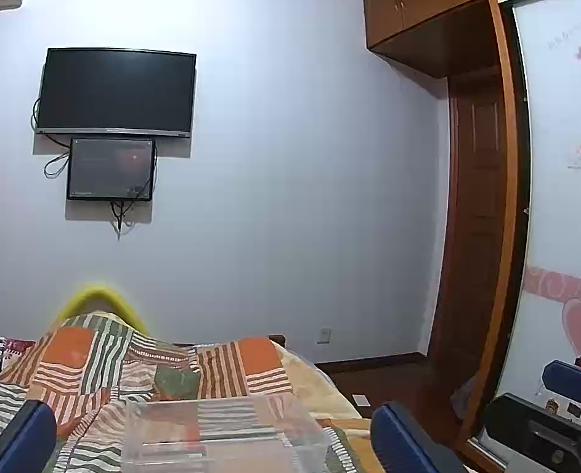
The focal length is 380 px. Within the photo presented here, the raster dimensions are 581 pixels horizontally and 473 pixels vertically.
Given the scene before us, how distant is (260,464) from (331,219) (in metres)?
1.827

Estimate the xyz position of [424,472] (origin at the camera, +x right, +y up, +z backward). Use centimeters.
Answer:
(3.6, -5.6, -7.7)

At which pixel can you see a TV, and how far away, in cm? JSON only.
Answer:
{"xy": [116, 91], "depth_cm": 153.7}

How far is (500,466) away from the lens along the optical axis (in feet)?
3.781

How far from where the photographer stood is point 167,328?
1796 mm

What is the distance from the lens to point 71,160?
4.826 feet

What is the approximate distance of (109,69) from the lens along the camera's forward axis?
1.511 metres

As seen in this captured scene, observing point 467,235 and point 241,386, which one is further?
point 467,235

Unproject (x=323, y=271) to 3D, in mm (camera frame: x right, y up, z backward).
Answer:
(192, -193, -2160)

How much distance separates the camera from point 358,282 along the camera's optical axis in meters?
2.276

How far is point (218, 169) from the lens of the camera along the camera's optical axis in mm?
1852

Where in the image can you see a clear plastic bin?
(223, 443)

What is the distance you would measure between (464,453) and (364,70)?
7.002 feet

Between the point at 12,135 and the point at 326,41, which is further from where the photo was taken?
the point at 326,41

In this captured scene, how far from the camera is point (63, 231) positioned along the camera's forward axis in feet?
5.049

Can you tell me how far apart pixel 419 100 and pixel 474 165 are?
1.872 ft

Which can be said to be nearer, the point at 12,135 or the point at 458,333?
the point at 12,135

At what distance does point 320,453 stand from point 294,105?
1.875m

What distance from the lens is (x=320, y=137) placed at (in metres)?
2.089
